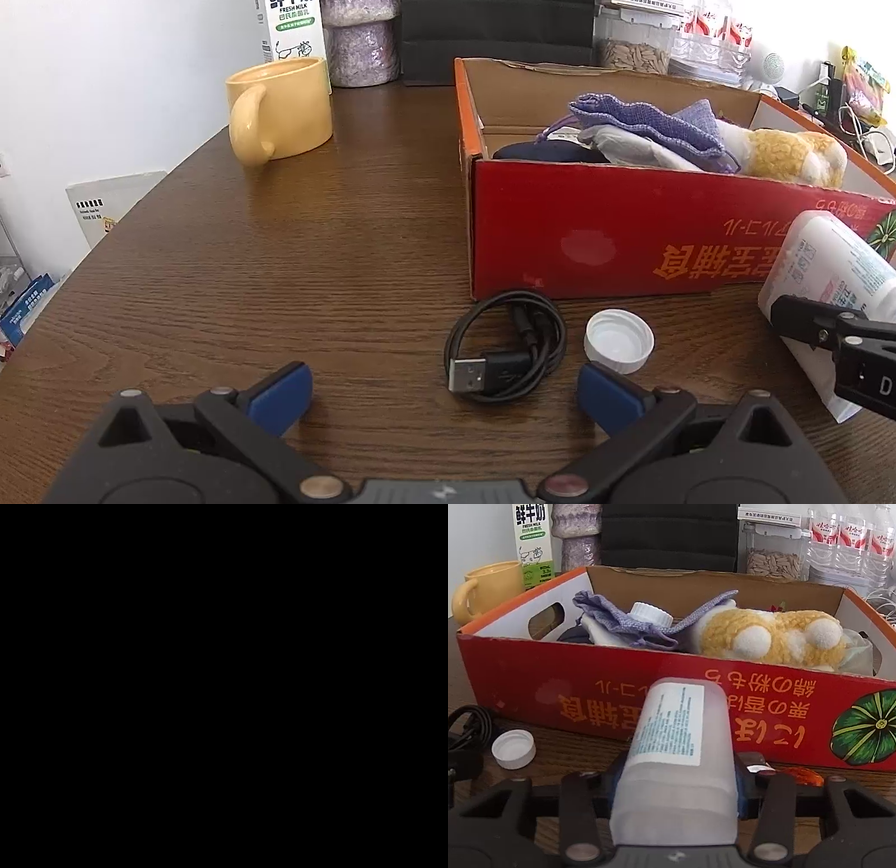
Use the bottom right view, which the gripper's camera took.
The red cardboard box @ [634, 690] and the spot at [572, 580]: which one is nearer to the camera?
the red cardboard box @ [634, 690]
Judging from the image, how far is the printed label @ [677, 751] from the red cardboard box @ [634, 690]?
about 85 mm
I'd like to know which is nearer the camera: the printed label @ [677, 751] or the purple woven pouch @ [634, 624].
the printed label
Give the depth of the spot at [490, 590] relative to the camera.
about 390 mm
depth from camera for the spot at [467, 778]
about 155 mm
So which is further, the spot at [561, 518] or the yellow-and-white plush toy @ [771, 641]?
the spot at [561, 518]
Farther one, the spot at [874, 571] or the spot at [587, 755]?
the spot at [874, 571]
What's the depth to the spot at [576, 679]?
about 185 mm
